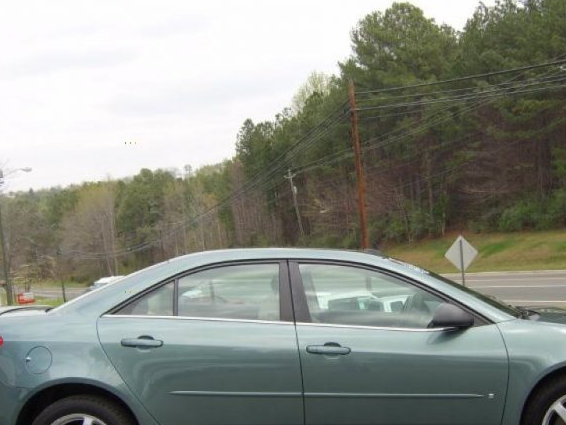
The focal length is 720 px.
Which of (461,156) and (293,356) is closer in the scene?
(293,356)

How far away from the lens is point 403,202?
2404 inches

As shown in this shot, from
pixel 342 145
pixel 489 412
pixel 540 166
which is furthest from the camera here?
pixel 342 145

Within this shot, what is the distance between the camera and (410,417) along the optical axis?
4.02 metres

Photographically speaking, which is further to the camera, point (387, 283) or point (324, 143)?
point (324, 143)

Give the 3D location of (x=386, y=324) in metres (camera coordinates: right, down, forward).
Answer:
(0.61, 0.66, 4.22)

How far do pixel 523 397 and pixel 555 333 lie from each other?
0.42m

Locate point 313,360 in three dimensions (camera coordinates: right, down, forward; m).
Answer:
(0.18, 0.85, 4.08)

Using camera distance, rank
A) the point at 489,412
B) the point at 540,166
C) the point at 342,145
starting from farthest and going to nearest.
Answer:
the point at 342,145
the point at 540,166
the point at 489,412

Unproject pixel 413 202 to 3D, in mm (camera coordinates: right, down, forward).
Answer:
(11148, -899, 60950)

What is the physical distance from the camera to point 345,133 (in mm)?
62209

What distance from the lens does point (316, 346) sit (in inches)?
161

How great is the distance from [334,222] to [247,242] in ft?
51.0

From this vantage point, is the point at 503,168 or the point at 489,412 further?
the point at 503,168

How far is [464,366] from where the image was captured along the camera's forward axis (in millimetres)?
4036

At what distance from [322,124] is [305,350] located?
56.6m

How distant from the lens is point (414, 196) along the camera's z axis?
202 ft

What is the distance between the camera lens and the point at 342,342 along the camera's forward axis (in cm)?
411

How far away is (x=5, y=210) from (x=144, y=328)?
7024cm

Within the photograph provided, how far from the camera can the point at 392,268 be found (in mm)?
4395

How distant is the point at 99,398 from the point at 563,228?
153ft

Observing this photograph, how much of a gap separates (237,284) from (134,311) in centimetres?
63

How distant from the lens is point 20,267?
67.9 meters
